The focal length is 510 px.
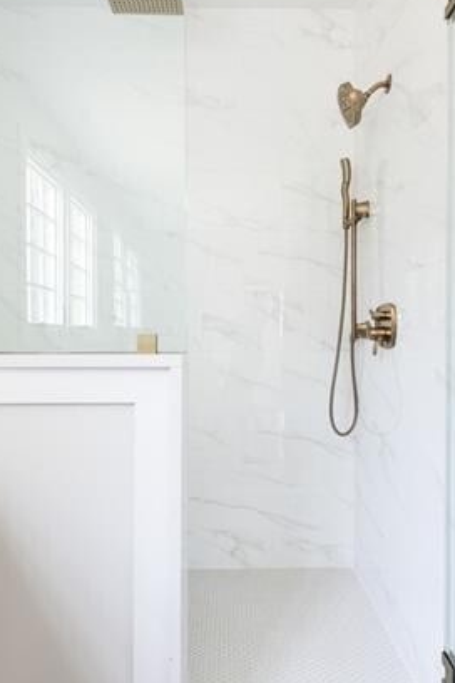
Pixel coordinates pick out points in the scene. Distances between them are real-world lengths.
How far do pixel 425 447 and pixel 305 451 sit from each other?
87 centimetres

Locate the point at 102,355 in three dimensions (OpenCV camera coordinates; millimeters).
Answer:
(-274, 30, 1144)

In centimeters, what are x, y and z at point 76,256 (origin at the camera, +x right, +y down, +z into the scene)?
(-39, -22, 134)

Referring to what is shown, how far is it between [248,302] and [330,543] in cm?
110

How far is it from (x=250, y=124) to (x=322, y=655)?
6.50 feet

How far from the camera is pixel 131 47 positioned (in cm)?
140

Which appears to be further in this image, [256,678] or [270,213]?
[270,213]

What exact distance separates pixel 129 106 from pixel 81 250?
0.43 m

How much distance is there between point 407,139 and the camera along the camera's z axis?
4.93ft

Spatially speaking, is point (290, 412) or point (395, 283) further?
point (290, 412)

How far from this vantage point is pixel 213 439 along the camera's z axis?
87.9 inches

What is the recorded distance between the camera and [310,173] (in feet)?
7.11

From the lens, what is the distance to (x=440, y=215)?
1.28 metres

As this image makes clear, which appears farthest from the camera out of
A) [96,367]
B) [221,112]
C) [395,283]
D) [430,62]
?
[221,112]

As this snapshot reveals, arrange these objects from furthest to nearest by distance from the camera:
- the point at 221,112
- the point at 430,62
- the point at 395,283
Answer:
1. the point at 221,112
2. the point at 395,283
3. the point at 430,62

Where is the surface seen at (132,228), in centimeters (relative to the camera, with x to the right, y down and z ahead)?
(-25, -30, 135)

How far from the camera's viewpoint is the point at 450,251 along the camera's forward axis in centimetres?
120

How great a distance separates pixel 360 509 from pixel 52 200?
5.45 feet

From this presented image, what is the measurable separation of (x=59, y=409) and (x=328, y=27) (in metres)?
1.95

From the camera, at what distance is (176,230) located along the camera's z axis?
1351 mm

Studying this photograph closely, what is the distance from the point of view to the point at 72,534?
1165 mm

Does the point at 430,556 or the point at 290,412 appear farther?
the point at 290,412

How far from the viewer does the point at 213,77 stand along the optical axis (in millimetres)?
2150
